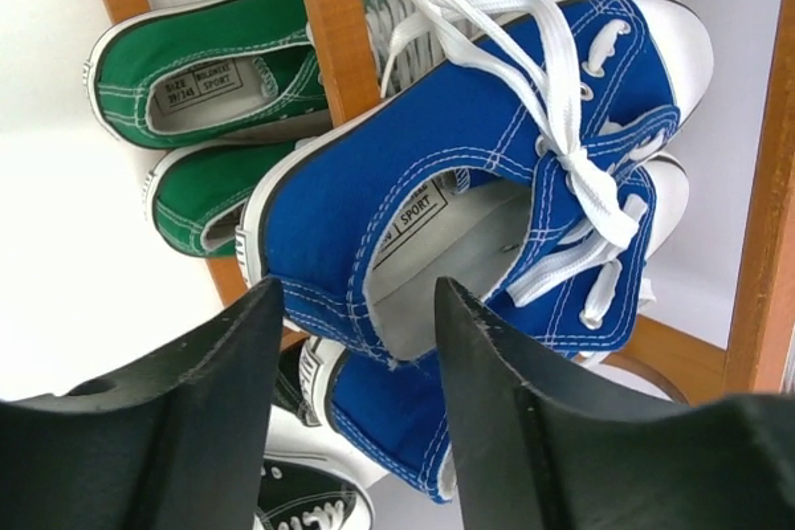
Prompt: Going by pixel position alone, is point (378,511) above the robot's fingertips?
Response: No

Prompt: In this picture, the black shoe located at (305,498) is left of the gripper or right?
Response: Left

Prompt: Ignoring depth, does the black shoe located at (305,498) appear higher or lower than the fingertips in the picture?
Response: Lower

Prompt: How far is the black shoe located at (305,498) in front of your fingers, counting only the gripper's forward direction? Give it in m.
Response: 0.011 meters

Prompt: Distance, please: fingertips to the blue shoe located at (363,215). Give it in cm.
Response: 2.2 centimeters

